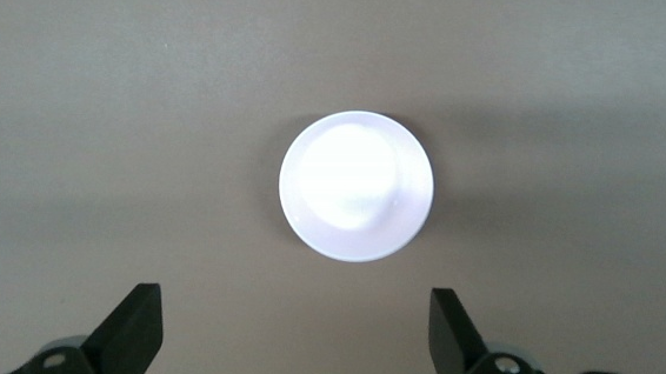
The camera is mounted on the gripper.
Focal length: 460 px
Prompt: Is the pink bowl at 355,186 positioned less than 360 millimetres from the arm's fingertips? True or false?
Response: true

